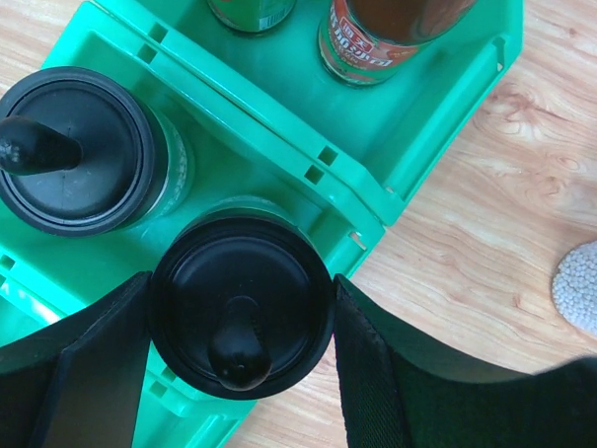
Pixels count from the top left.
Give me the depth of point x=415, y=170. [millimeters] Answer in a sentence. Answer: In this image, the depth of point x=415, y=170 is roughly 230 millimeters.
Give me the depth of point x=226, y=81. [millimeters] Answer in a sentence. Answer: In this image, the depth of point x=226, y=81 is roughly 178 millimeters.
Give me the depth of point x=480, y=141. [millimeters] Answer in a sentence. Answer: In this image, the depth of point x=480, y=141 is roughly 275 millimeters.
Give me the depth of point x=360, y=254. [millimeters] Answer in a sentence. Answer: In this image, the depth of point x=360, y=254 is roughly 240 millimeters.
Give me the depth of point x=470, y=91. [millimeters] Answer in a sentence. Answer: In this image, the depth of point x=470, y=91 is roughly 230 millimeters.
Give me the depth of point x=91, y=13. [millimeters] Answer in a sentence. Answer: In this image, the depth of point x=91, y=13 is roughly 171 millimeters.
